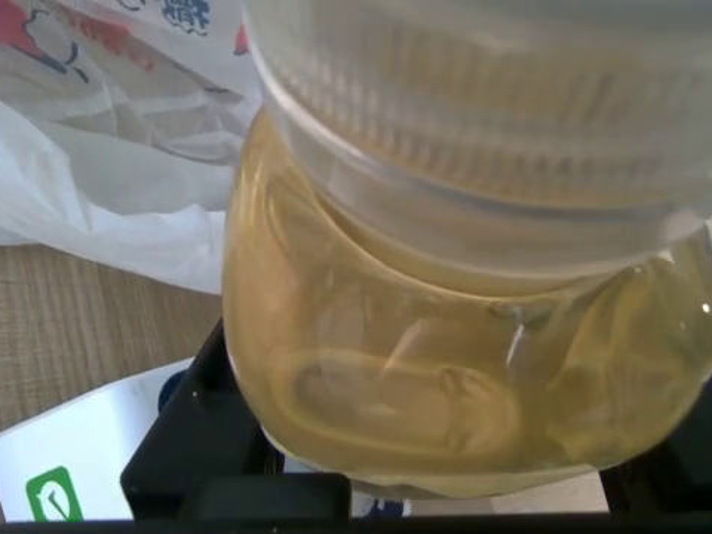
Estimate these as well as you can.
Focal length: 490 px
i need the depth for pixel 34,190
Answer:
about 130 mm
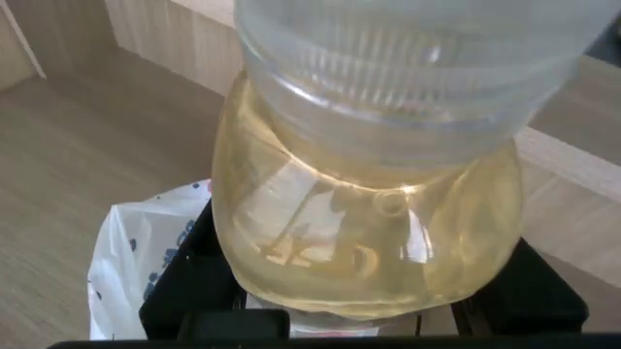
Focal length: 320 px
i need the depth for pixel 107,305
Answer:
about 179 mm
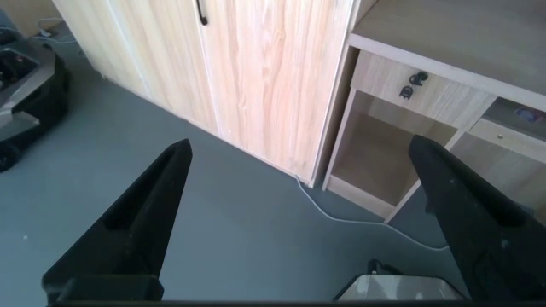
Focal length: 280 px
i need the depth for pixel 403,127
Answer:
about 1252 mm
